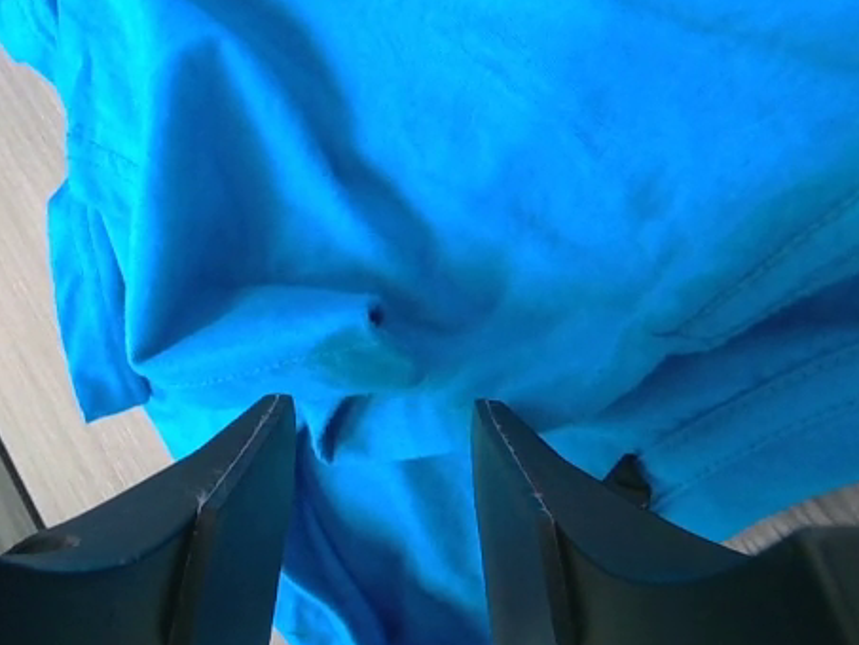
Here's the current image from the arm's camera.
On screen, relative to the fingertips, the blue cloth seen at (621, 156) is higher.
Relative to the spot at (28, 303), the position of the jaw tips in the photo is lower.
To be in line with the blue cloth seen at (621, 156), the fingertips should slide 42 mm to the right.
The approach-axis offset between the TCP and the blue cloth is 24 mm.
